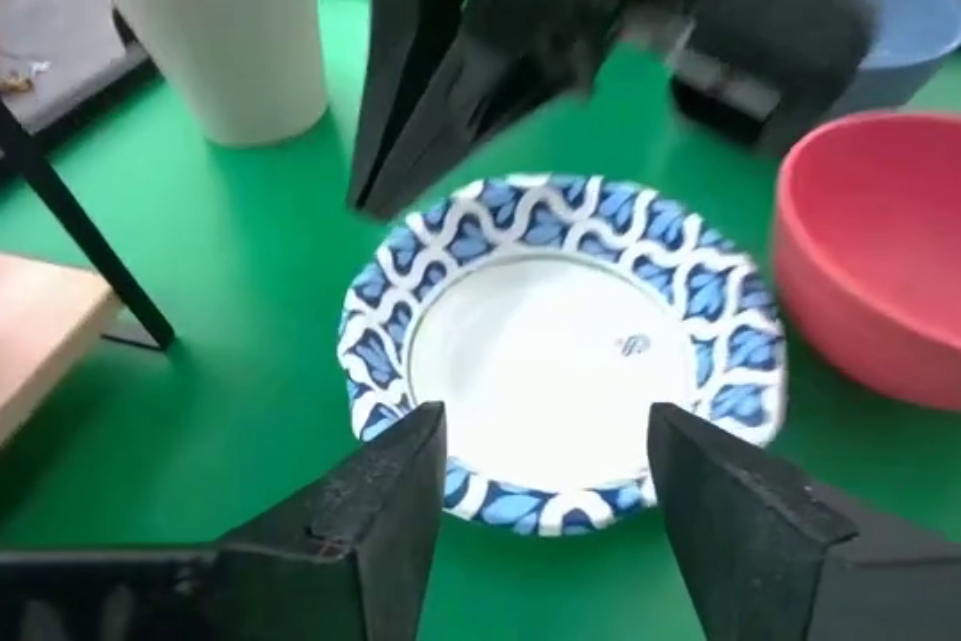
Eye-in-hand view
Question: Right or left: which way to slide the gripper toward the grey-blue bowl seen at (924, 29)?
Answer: My answer: right.

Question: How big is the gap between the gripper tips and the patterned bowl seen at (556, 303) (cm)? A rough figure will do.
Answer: Estimated at 18cm.

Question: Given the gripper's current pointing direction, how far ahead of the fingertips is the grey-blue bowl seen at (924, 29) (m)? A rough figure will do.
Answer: Estimated 0.31m.

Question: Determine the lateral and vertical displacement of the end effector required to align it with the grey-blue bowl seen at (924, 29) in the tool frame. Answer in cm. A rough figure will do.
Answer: Move 26cm right and 11cm up.

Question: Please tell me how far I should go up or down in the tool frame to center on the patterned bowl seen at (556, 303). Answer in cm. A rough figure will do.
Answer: Move the gripper 3cm down.

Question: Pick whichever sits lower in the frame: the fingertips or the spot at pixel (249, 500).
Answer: In the frame, the spot at pixel (249, 500) appears lower than the fingertips.

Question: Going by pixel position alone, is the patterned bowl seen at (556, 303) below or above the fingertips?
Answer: In the image, the patterned bowl seen at (556, 303) is above the fingertips.

